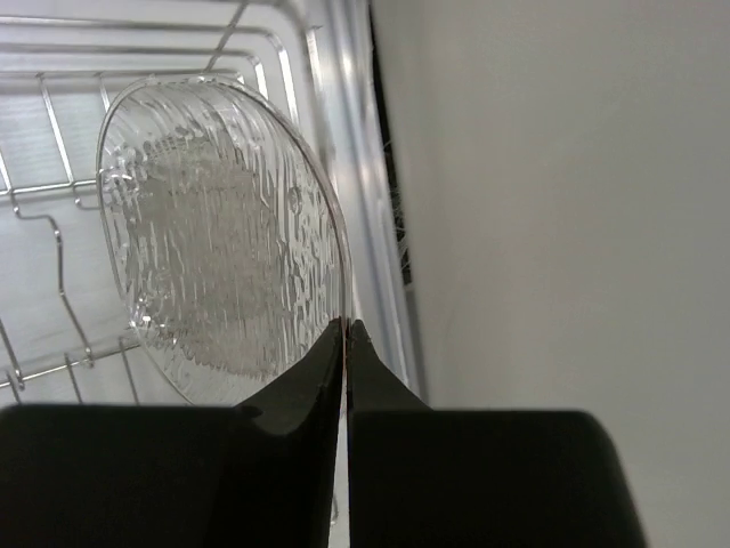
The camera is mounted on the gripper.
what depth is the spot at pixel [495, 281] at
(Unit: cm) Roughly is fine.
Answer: 41cm
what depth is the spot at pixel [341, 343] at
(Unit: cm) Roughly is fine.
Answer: 12cm
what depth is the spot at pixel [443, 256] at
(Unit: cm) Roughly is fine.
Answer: 46cm
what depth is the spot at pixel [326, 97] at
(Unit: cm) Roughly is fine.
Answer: 39cm
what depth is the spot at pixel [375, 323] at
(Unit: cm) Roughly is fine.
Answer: 46cm
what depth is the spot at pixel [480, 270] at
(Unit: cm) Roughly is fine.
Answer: 42cm
